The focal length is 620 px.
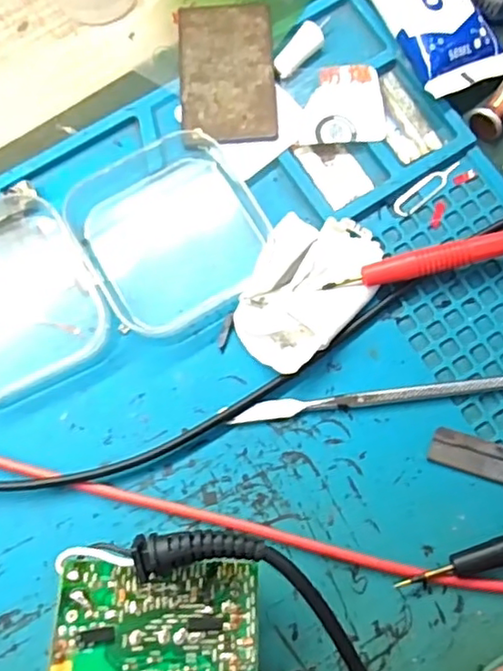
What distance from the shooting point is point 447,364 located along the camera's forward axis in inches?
8.69

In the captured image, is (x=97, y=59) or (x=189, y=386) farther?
(x=97, y=59)

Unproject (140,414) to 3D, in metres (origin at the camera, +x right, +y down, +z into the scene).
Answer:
(-0.039, 0.029, 0.226)

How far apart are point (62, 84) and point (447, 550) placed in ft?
0.777

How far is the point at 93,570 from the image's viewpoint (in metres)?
0.180

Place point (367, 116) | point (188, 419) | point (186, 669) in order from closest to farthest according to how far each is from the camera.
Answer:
point (186, 669)
point (188, 419)
point (367, 116)

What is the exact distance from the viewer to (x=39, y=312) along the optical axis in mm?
237

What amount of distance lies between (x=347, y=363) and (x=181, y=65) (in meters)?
0.136

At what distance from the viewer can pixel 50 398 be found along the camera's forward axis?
0.231 m

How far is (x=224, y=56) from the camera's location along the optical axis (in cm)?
25.3

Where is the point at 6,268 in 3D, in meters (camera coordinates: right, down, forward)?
(-0.089, -0.024, 0.239)

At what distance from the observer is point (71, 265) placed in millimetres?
238

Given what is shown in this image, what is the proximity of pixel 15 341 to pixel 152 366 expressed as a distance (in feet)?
0.165

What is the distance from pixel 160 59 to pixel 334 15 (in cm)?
7.4

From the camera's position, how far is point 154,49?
0.261 m

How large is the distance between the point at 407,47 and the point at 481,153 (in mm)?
51

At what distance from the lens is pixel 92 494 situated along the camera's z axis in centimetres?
21.8

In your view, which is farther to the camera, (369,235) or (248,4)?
(248,4)

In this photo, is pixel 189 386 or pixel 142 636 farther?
pixel 189 386

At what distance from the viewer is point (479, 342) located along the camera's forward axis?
0.222 metres

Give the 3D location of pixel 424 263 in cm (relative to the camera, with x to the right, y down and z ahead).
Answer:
(6.3, -2.6, 21.9)

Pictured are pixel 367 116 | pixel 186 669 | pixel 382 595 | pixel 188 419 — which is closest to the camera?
pixel 186 669

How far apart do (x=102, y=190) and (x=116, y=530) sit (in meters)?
0.125
